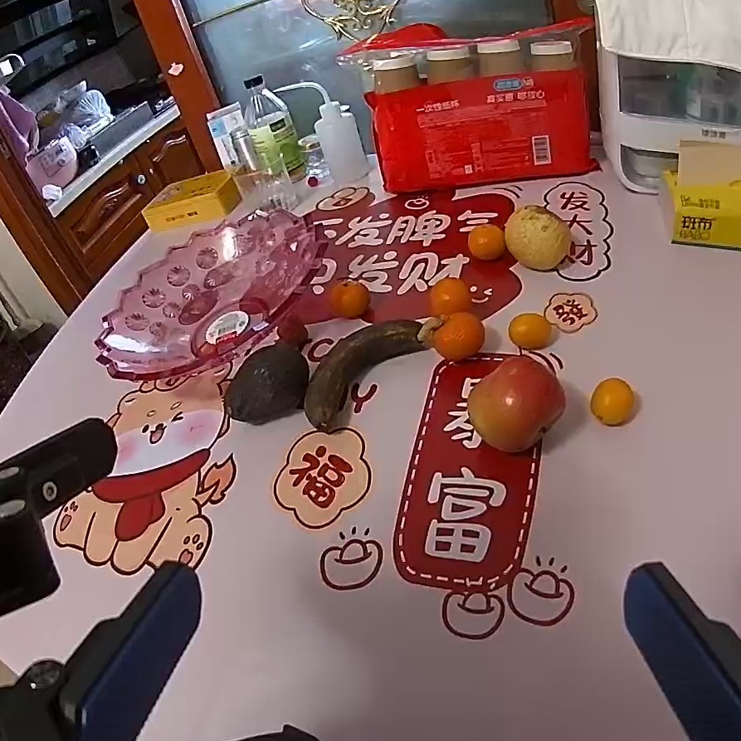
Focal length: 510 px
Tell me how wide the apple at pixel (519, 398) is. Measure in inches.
2.6
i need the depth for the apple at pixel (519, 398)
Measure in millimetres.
335
